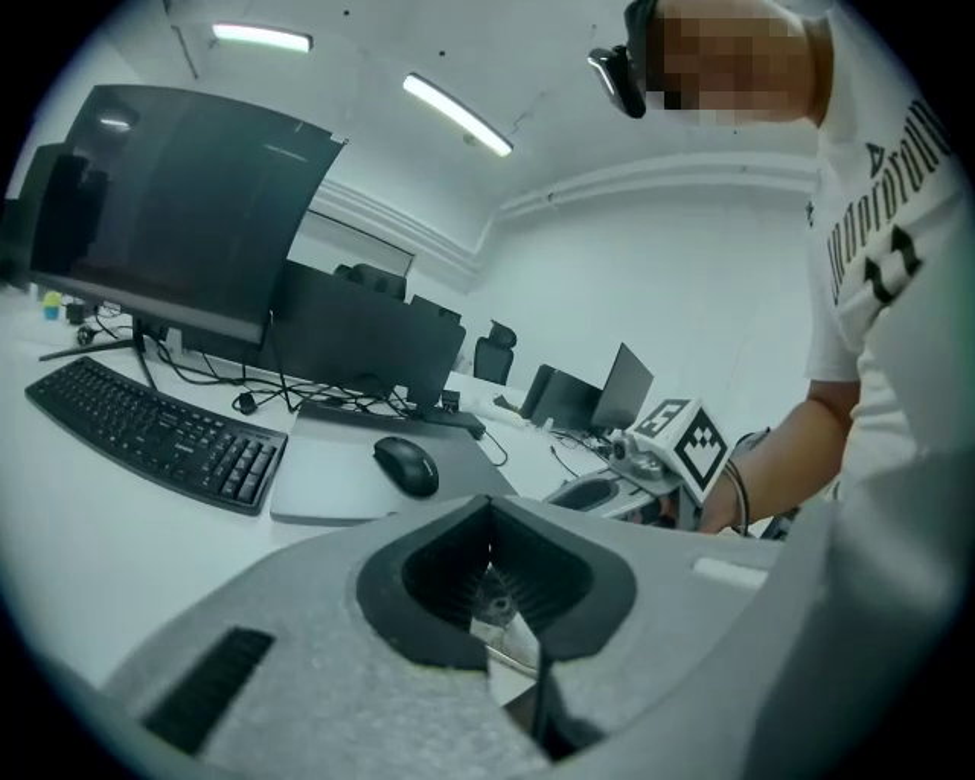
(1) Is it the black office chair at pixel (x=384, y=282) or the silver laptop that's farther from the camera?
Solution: The black office chair, it's more distant.
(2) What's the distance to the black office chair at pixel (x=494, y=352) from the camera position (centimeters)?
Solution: Estimated at 174.4 centimeters.
